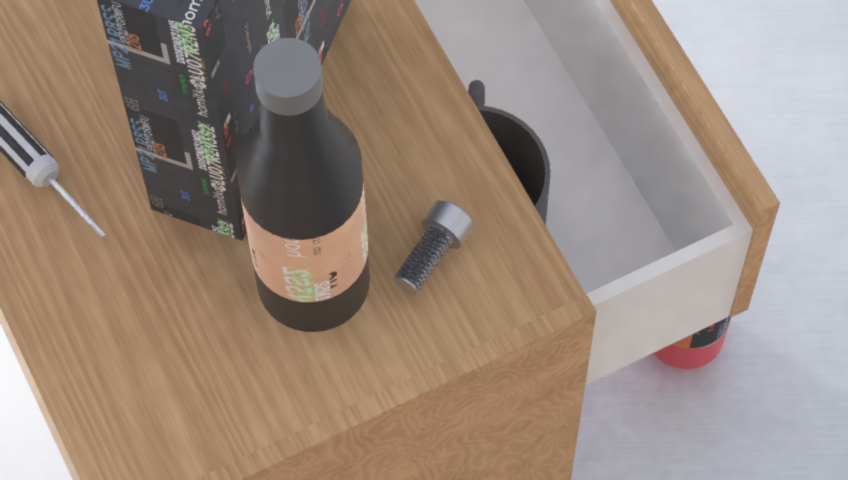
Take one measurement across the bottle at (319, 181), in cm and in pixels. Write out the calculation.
Real size ≈ 5.8 cm
Opposite edges: (240, 193), (362, 176)
Size in the image = √((362 − 240)² + (193 − 176)²) = 123 px
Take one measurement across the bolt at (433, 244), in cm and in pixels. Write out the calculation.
Real size ≈ 5.3 cm
Opposite edges: (403, 290), (458, 207)
Size in the image = √((458 − 403)² + (290 − 207)²) = 100 px
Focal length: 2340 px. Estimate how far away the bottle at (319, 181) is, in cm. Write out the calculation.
Distance from the camera = focal length × real size / size in the image = 2340 × 5.8 / 123 = 110.3 cm
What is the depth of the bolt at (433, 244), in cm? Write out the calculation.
Distance from the camera = focal length × real size / size in the image = 2340 × 5.3 / 100 = 124.0 cm
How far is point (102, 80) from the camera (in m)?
1.289
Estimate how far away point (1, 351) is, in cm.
176.3
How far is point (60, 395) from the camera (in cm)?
121.1
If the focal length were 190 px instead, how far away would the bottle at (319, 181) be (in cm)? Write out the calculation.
Distance from the camera = focal length × real size / size in the image = 190 × 5.8 / 123 = 9.0 cm
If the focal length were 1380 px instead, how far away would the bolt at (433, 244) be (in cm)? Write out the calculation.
Distance from the camera = focal length × real size / size in the image = 1380 × 5.3 / 100 = 73.1 cm
